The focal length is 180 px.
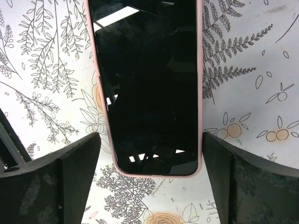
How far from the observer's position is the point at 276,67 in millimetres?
127

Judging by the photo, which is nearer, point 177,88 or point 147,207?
point 177,88

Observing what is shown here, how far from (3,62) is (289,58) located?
22.3 cm

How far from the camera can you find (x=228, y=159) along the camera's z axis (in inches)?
3.81

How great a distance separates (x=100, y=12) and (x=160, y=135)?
0.319ft

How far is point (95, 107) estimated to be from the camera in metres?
0.157

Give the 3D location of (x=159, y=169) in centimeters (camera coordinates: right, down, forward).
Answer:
(0.7, 4.7, 15.5)

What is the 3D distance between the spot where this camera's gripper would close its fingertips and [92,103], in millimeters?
56

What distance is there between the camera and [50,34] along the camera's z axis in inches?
5.52

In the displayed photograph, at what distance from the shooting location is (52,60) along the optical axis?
0.483 ft

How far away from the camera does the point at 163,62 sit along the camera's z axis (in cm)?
12.5

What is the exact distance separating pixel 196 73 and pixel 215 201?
8.6cm

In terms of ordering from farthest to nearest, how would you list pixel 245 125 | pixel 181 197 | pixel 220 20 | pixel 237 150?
pixel 181 197 > pixel 245 125 > pixel 220 20 > pixel 237 150

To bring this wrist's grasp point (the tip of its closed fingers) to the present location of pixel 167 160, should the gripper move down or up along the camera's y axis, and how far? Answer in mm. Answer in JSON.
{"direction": "down", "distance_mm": 20}

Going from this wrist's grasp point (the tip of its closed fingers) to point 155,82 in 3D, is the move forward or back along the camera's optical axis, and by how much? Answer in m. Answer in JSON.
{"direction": "back", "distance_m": 0.018}

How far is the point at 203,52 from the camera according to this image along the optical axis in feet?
0.426

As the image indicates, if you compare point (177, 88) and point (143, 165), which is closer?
point (177, 88)

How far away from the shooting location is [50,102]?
0.161m

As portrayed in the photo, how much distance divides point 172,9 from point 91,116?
0.105 m

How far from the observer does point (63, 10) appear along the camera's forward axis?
0.133 metres

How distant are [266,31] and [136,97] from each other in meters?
0.099

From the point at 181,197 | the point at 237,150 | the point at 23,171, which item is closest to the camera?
the point at 23,171

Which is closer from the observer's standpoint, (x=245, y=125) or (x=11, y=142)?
(x=245, y=125)

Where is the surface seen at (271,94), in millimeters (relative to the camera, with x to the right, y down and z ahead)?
(89, -14, 133)

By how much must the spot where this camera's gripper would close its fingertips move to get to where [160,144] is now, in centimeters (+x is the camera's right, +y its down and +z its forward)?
(0.9, 0.6, -0.1)

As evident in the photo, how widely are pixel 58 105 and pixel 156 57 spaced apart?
0.322 ft

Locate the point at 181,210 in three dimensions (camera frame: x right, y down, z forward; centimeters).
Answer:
(3.1, 9.7, 18.3)
